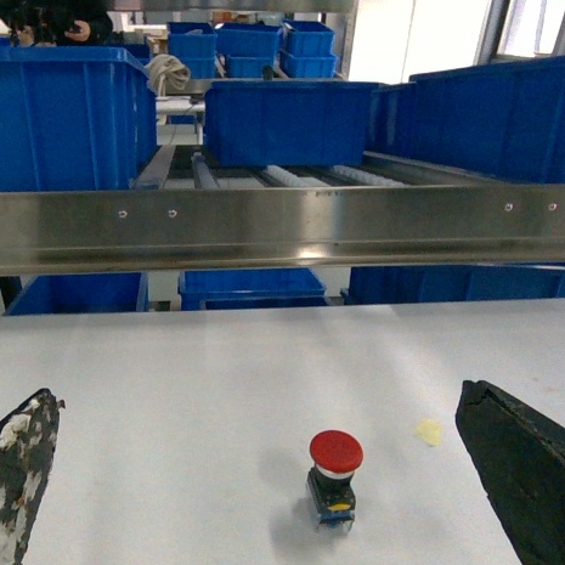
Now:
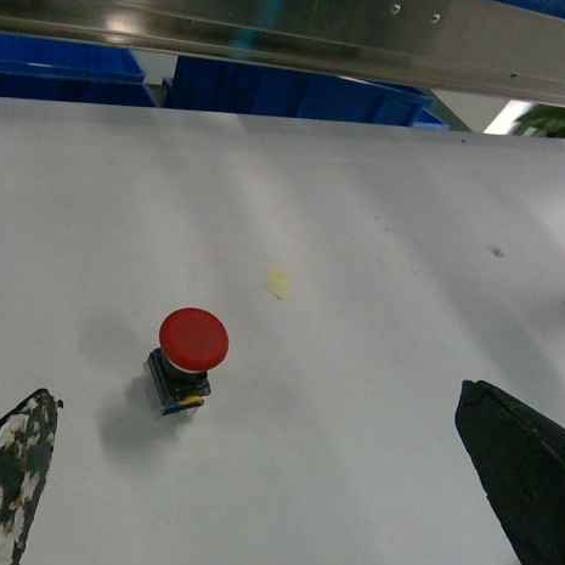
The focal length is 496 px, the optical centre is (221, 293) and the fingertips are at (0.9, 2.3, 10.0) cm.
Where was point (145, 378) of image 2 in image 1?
[307, 498]
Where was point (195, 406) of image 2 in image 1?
[347, 519]
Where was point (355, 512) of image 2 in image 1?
out of view
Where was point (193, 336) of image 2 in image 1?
[335, 448]
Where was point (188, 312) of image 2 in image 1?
[332, 433]
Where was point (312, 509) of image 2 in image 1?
out of view
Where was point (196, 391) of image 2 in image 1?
[343, 500]
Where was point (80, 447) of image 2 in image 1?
[256, 545]
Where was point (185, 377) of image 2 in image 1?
[332, 485]
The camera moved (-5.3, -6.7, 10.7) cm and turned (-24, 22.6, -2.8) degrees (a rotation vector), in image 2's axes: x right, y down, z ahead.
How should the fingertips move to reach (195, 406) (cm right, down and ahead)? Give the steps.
In image 1: (347, 519)
Lens distortion: small
With the camera's turn undone = (347, 519) rotated by (24, -22.6, 2.8) degrees = (138, 294)
Shift in y = 294 - 406 = -112 px
Pixels from centre = 294 - 293 = 1 px
Depth = (focal length × move down - pixels from centre × move ahead) / shift = (496 × (-6.7) - 1 × 10.7) / (-112) = (-3323.2 - 10.7) / (-112) = -3333.9 / (-112) = 29.8 cm
Right of the camera = (x - centre x) × depth / focal length = (195 - 221) × 29.8 / 496 = -1.6 cm
Down from the camera = (y - centre y) × depth / focal length = (406 - 293) × 29.8 / 496 = 6.8 cm
From the fingertips = (right, down, depth) - fingertips = (-1.6, 6.8, 29.8) - (0.9, 2.3, 10.0) = (-2.5, 4.5, 19.8) cm
Between the fingers? no
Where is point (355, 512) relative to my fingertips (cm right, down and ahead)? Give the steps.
In image 1: out of view, so can't triangulate
Depth ≈ 31.1 cm
Right of the camera = (x - centre x) × depth / focal length = (355 - 221) × 31.1 / 496 = 8.4 cm
Down from the camera = (y - centre y) × depth / focal length = (512 - 293) × 31.1 / 496 = 13.7 cm
From the fingertips = (right, down, depth) - fingertips = (8.4, 13.7, 31.1) - (0.9, 2.3, 10.0) = (7.5, 11.4, 21.1) cm
Between the fingers? no
